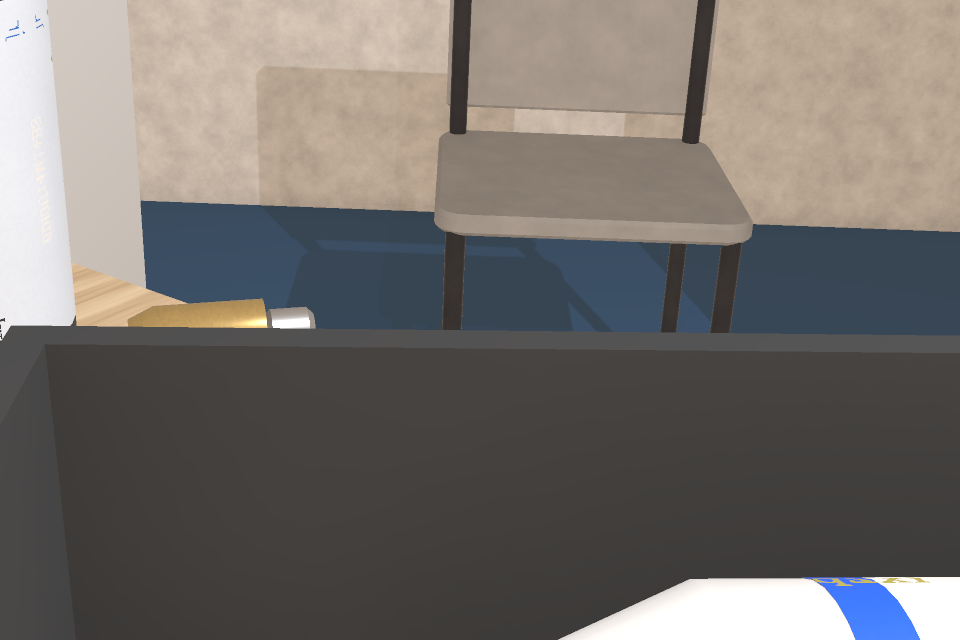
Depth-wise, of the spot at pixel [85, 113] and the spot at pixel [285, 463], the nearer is the spot at pixel [285, 463].
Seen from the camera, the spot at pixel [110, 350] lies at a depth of 20 centimetres.
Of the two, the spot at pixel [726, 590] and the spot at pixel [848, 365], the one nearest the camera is the spot at pixel [726, 590].
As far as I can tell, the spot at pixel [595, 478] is 22 centimetres from the camera.
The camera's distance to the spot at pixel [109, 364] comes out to 20 centimetres.
